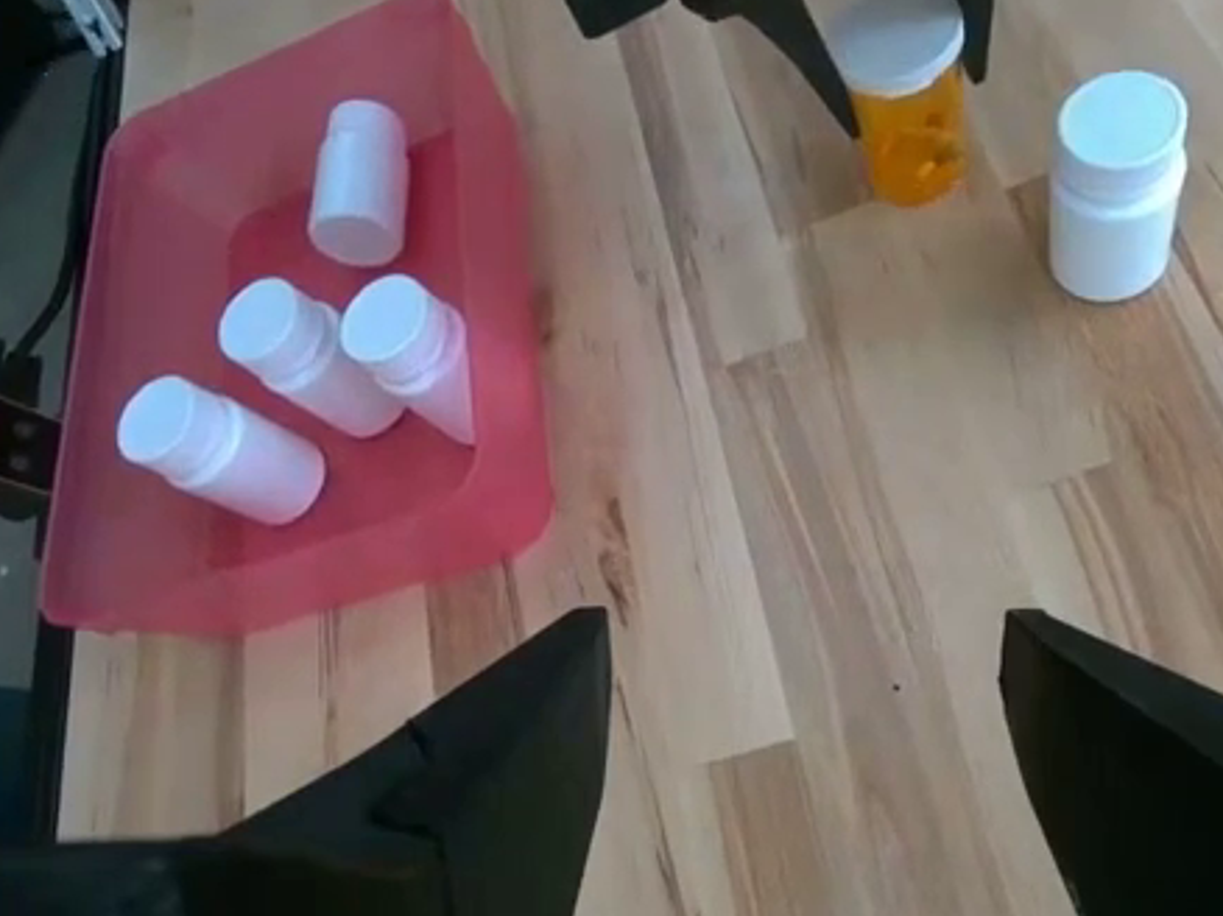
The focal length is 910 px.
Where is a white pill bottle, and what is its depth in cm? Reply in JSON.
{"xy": [1115, 185], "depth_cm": 26.5}
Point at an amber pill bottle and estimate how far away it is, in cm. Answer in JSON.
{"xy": [914, 124], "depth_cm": 31.3}
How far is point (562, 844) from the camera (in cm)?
8.5
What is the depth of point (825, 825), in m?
0.286
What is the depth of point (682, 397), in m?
0.358
